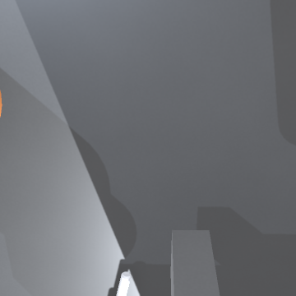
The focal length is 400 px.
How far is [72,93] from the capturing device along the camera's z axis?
0.130m

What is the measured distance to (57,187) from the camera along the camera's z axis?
0.482ft

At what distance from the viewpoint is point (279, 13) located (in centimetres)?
11.6

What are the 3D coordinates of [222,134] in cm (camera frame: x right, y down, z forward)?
(2.5, -0.5, 13.4)

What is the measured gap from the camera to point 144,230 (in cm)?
15.4

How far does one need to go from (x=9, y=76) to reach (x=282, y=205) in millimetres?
106

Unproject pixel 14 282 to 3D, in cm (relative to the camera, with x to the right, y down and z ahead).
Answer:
(-5.6, 5.6, 16.9)

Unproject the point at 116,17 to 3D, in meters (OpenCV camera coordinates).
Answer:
(-0.009, -0.039, 0.119)

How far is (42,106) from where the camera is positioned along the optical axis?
0.133 meters

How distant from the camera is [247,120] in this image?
132 millimetres

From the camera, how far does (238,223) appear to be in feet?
0.496

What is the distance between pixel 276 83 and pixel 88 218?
8.4cm

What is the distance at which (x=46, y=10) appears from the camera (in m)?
0.119

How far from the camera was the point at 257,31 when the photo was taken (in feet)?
0.389
